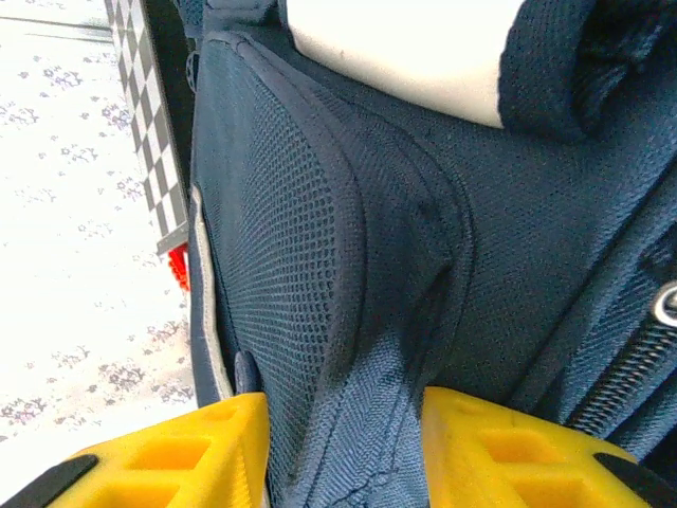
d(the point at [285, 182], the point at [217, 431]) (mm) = 51
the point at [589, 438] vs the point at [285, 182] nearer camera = point at [589, 438]
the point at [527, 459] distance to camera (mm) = 72
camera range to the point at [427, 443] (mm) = 86
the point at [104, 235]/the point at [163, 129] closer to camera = point at [163, 129]
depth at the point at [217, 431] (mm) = 72
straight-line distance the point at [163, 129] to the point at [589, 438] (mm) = 441
